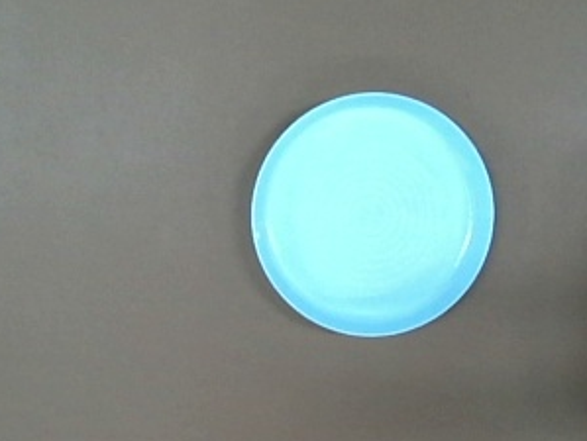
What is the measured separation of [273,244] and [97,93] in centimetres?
17.7

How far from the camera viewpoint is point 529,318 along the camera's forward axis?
606mm

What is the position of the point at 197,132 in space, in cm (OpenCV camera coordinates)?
(-7.4, -6.7, 59.9)

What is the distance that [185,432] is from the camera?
23.77 inches

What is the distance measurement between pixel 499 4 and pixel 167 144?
27.7cm

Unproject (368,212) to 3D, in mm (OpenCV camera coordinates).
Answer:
(58, -5, 597)

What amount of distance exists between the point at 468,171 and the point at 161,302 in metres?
0.260

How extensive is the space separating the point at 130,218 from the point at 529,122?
1.051ft

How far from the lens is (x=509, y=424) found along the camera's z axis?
608mm

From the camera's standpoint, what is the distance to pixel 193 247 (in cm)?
60.1

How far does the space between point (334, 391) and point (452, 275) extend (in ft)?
0.433

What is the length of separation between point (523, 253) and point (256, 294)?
0.216 m

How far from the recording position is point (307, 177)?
596mm

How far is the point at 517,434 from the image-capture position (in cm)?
60.8

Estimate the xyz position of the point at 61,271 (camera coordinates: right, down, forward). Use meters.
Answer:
(-0.181, 0.041, 0.599)

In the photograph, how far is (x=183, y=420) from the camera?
603mm

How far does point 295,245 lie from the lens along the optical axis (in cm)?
59.6

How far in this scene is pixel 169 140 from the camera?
59.9 centimetres
